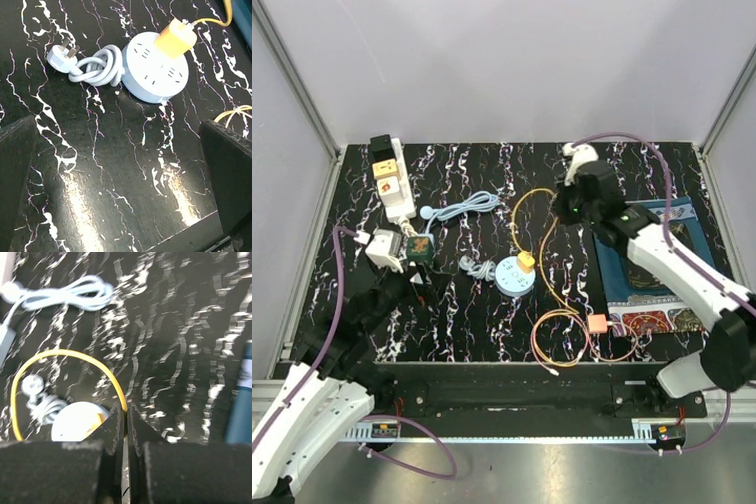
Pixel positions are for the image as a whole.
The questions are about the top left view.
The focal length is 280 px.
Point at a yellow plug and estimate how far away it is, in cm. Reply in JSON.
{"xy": [176, 37], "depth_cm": 36.8}
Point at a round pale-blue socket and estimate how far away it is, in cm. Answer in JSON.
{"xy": [152, 77], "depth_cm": 37.9}
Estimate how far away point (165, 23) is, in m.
0.465
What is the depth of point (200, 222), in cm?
36.6
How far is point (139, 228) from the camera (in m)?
0.335
